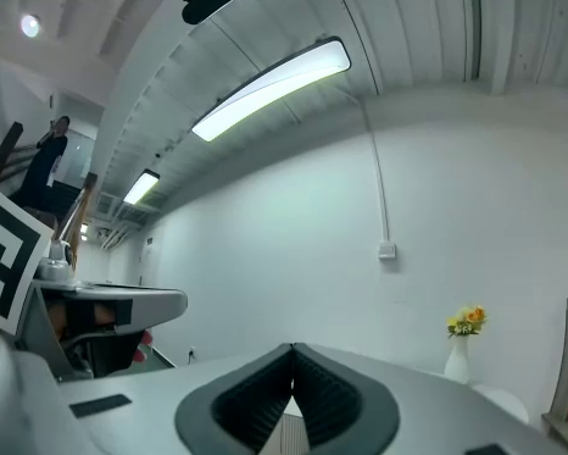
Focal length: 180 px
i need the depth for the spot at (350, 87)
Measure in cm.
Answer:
124.9
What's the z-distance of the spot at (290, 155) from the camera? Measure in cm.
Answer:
152.8
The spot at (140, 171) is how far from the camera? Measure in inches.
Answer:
90.6
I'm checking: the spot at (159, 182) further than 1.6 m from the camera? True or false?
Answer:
true
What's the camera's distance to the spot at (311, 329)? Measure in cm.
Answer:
95.7
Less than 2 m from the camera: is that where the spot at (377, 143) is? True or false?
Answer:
true
